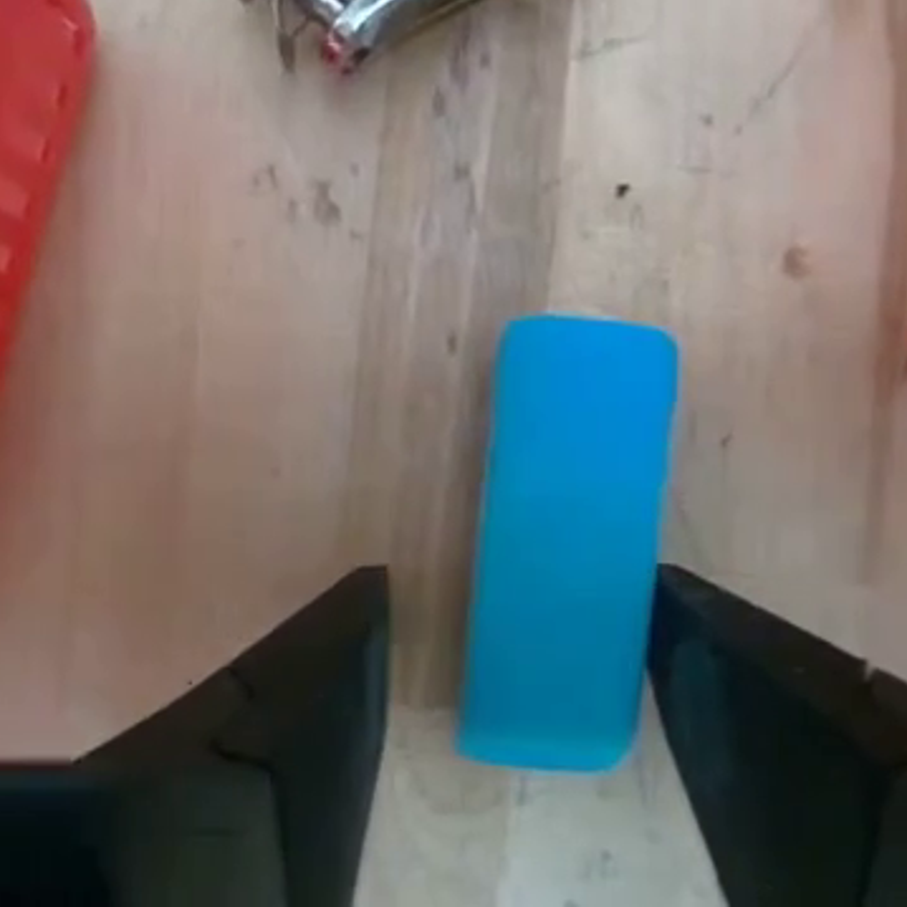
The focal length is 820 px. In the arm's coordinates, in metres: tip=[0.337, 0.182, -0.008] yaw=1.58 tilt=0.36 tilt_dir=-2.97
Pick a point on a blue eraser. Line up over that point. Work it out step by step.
Blue eraser: pixel (567, 564)
Spot straight below the gripper: (520, 593)
Gap right in the picture ~ 0.004 m
Gap up in the picture ~ 0.007 m
Picture right, in the arm's axes = (cos(yaw), sin(yaw)) = (cos(1.58), sin(1.58)) = (-0.009, 1.000)
Picture up, in the arm's axes = (-sin(yaw), cos(yaw)) = (-1.000, -0.009)
Move = gap right * picture right + gap up * picture up = 0.004 * (-0.009, 1.000) + 0.007 * (-1.000, -0.009) = (-0.007, 0.004) m
Target = tip + move = (0.337, 0.182) + (-0.007, 0.004) = (0.330, 0.186) m
Length of the move = sqrt((-0.007)**2 + 0.004**2) = 0.008 m
Lined up before the move (within 0.02 m)? 0.008 < 0.02, so yes
